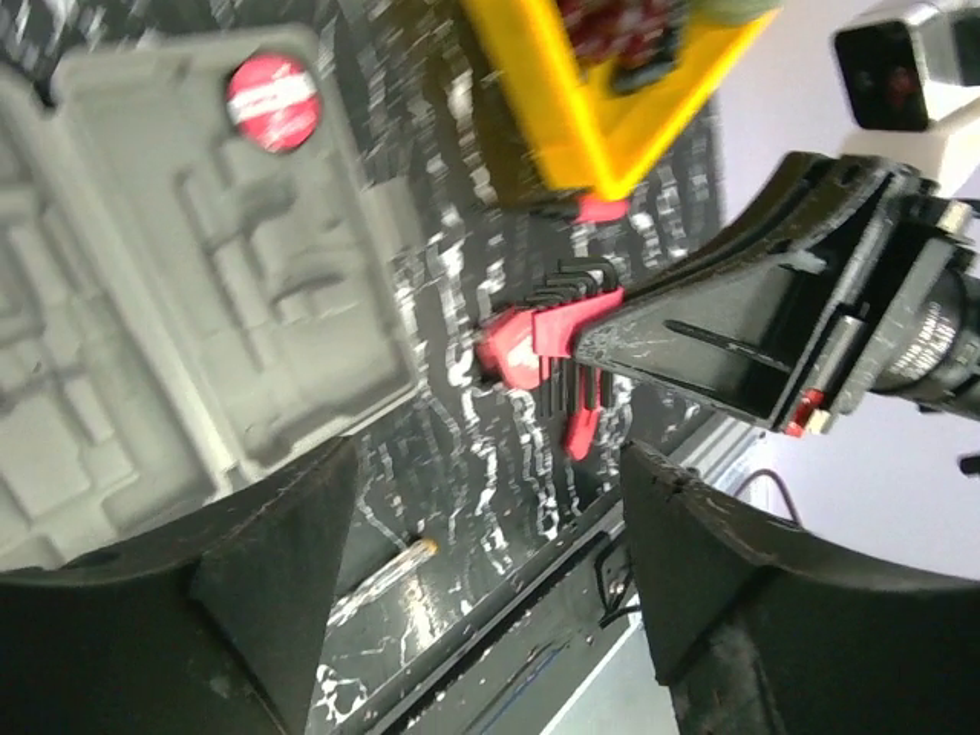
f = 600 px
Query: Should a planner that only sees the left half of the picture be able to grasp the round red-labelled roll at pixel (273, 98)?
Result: yes
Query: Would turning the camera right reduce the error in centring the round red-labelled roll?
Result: no
